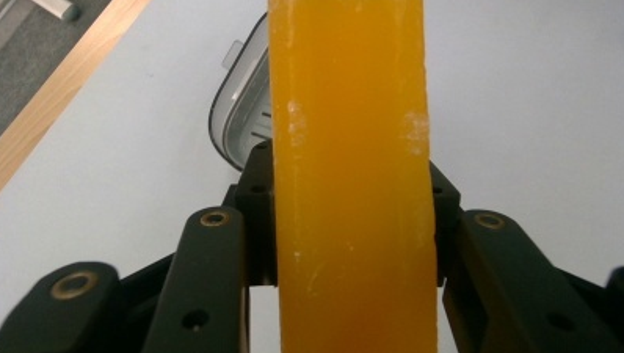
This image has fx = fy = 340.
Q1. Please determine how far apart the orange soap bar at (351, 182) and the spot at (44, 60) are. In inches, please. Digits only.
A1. 59.9

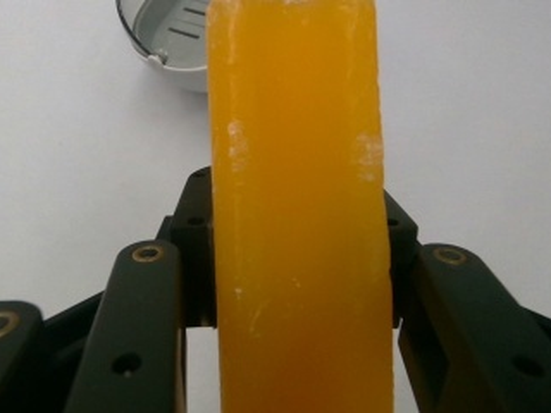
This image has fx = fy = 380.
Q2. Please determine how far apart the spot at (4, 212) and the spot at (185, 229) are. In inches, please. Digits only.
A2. 8.2

